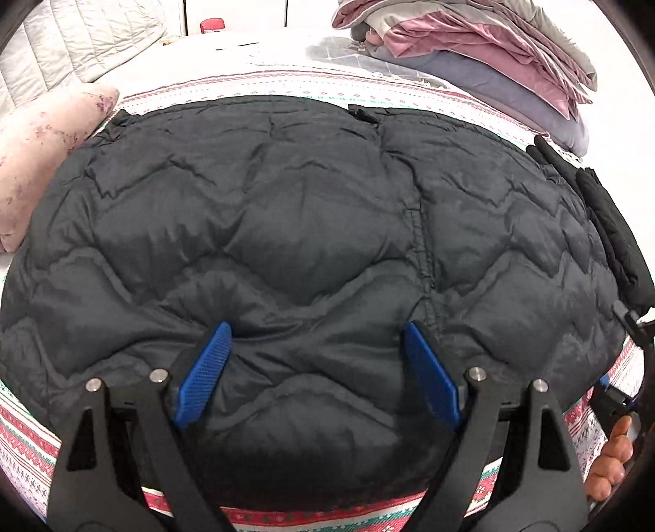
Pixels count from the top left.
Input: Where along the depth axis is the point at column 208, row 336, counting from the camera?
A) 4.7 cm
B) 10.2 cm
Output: B)
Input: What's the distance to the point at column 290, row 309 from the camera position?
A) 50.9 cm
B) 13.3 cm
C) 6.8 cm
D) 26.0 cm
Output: B)
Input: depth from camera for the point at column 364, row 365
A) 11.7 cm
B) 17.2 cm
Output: A)
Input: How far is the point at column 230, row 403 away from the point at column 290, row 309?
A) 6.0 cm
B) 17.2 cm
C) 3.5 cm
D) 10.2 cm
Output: A)
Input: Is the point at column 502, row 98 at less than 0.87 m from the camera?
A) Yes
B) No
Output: A)
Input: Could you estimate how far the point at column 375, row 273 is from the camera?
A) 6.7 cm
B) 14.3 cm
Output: B)
